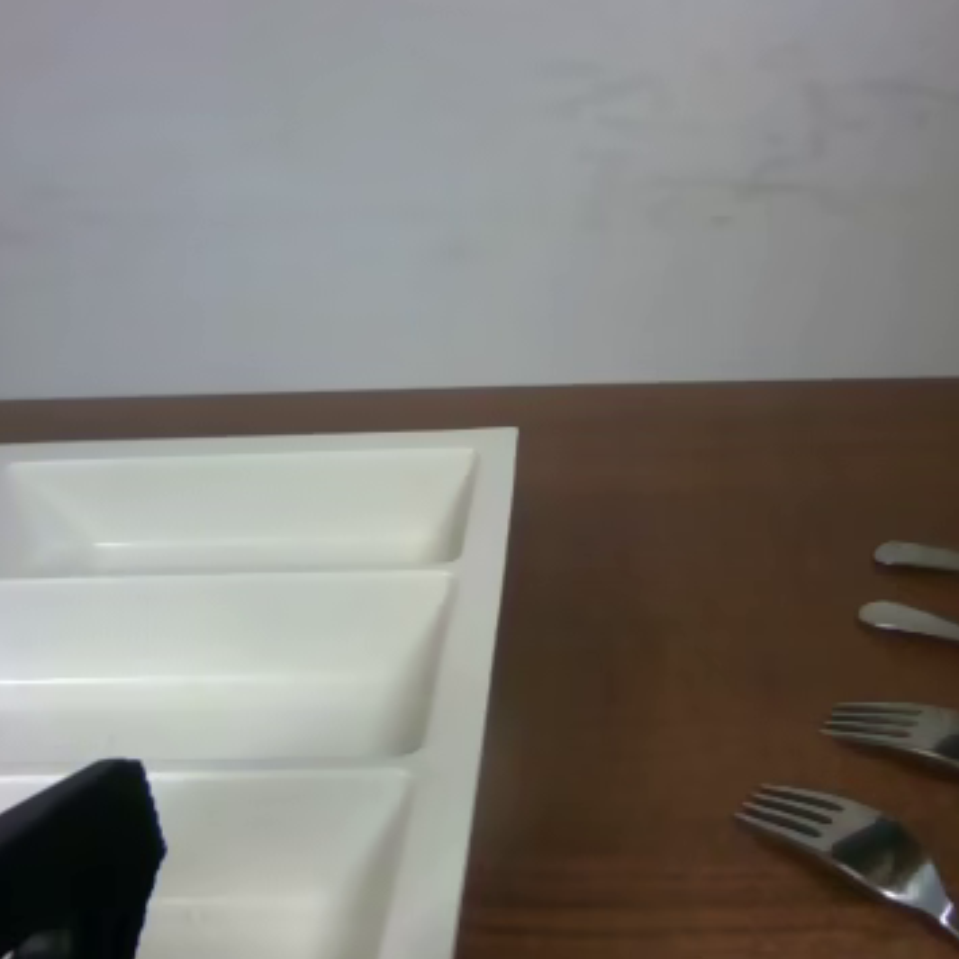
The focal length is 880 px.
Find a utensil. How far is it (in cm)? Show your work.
Position in the image: (857, 841)
Opposite edges: (874, 894), (910, 833)
Apparent span = sqrt((910 - 874)**2 + (894 - 833)**2) = 71 px
Physical span ~ 2.2 cm
Depth = focal length * physical span / apparent span = 880 * 2.2 / 71 = 27.3 cm
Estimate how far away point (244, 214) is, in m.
0.575
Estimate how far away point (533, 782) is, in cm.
31.4
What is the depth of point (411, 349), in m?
0.613
